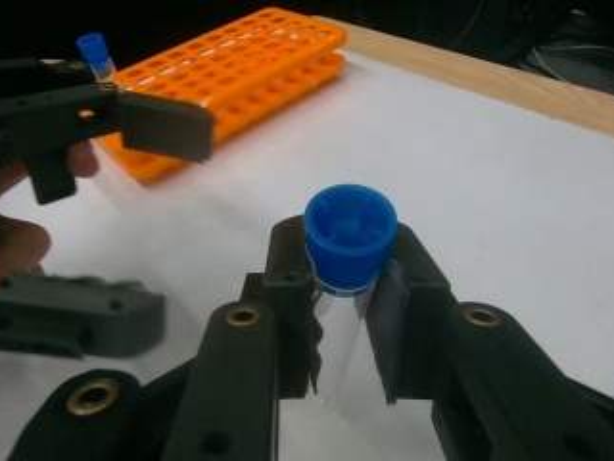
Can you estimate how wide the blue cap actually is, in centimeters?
1.7
